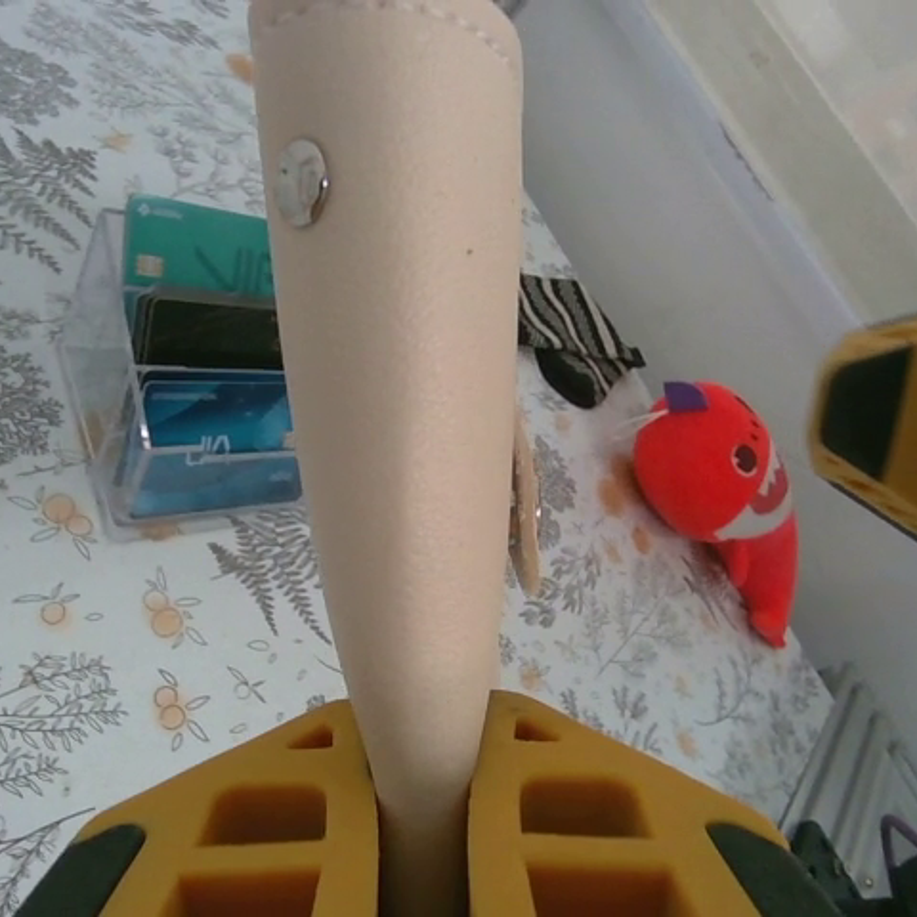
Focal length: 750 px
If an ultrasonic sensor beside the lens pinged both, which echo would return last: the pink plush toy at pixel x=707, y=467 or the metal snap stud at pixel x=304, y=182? the pink plush toy
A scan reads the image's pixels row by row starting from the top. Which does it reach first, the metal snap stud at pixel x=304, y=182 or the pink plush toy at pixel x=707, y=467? the metal snap stud
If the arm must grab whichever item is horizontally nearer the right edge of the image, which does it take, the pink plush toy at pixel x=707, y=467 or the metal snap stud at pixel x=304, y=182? the pink plush toy
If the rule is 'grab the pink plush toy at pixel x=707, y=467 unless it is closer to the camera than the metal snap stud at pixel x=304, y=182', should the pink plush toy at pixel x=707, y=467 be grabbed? yes
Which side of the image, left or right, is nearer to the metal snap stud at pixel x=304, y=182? left
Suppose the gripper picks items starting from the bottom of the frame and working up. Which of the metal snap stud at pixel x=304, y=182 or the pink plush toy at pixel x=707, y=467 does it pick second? the metal snap stud
